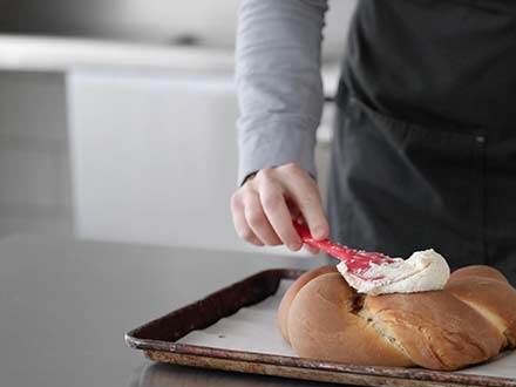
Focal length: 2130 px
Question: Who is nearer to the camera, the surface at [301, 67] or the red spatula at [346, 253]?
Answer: The red spatula at [346, 253], it seems.

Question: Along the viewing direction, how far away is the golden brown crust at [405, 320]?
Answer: The camera is 198.3 cm from the golden brown crust at [405, 320].

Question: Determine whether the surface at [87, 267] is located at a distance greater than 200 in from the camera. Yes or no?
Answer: No

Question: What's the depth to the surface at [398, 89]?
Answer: 276.2 cm or so.

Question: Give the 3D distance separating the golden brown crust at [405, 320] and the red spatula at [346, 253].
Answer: My estimate is 15.1 cm.

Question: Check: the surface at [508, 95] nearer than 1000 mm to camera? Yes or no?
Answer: No

